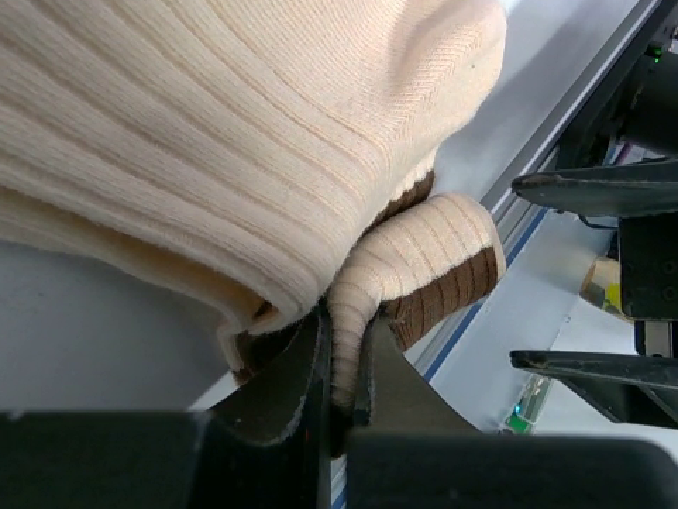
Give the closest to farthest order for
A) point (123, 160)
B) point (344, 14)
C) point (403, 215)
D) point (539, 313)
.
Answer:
1. point (123, 160)
2. point (344, 14)
3. point (403, 215)
4. point (539, 313)

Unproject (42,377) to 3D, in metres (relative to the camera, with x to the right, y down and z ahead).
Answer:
(-0.050, 0.021, 0.097)

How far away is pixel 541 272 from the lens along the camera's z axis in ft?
1.439

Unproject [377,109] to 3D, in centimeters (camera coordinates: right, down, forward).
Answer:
(0.8, -3.1, 11.7)

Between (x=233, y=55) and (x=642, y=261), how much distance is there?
17.9cm

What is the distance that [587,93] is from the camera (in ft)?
0.989

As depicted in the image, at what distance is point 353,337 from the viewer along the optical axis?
119 millimetres

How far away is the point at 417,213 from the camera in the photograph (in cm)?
15.6

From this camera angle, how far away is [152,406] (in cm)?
12.5

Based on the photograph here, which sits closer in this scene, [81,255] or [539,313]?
[81,255]

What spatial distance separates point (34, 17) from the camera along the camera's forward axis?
66mm

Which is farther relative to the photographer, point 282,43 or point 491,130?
point 491,130

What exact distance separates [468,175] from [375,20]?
11.3 cm

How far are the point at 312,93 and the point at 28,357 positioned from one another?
67 millimetres

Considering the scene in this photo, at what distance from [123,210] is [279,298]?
3.6 cm

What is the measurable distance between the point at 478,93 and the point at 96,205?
0.096 meters

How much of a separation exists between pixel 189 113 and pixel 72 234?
0.025 metres

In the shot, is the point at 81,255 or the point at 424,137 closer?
the point at 81,255

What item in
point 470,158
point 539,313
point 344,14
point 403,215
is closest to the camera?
point 344,14

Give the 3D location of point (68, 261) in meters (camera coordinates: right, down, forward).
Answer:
(-0.043, 0.001, 0.091)

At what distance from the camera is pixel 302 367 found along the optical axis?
10.0 cm

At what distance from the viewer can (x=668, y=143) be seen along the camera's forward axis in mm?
335

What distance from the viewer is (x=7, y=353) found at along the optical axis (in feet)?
0.294
